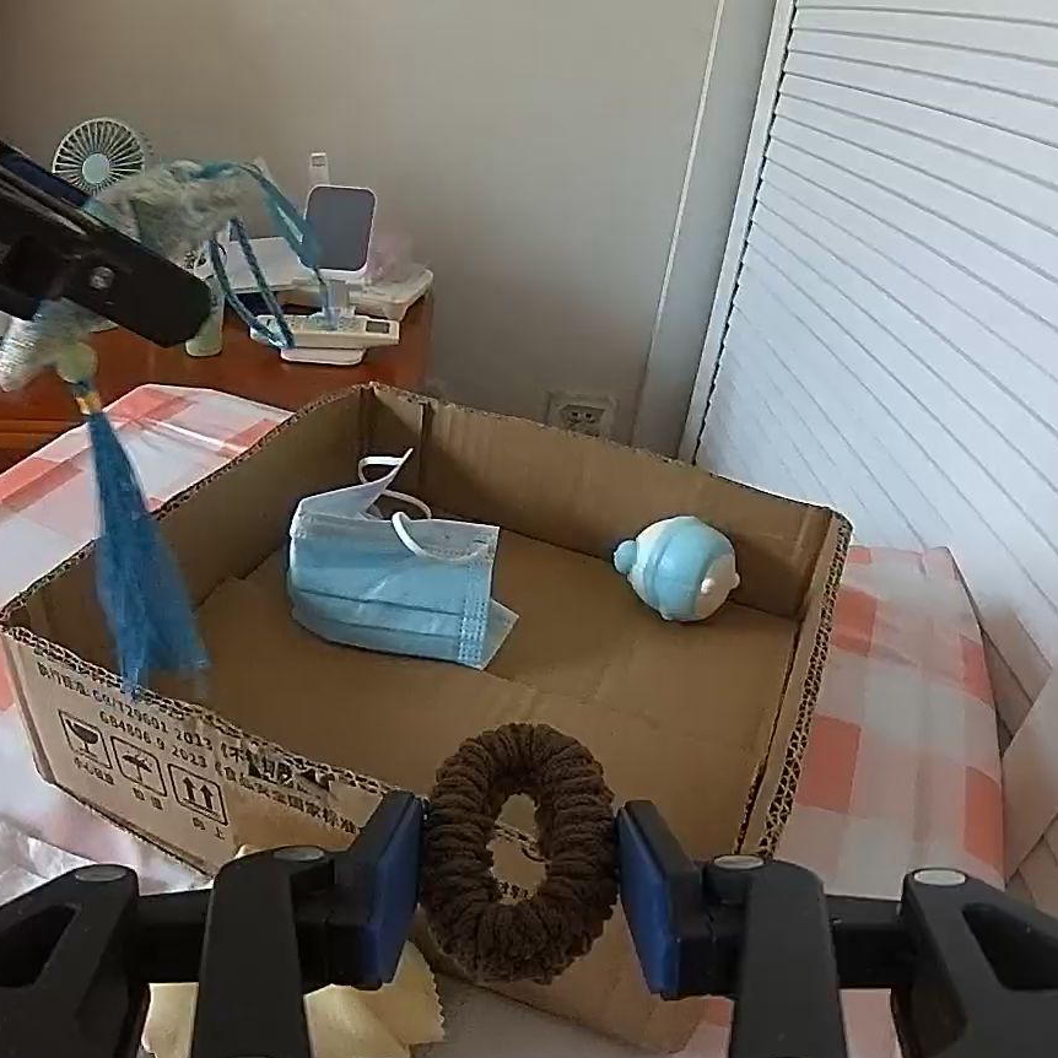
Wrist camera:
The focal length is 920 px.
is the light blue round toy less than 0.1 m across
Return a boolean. true
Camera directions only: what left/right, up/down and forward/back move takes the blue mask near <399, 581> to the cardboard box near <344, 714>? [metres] left: 0.018 m, then down: 0.051 m, then back: 0.026 m
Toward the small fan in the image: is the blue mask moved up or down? up
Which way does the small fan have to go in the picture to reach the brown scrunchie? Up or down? down
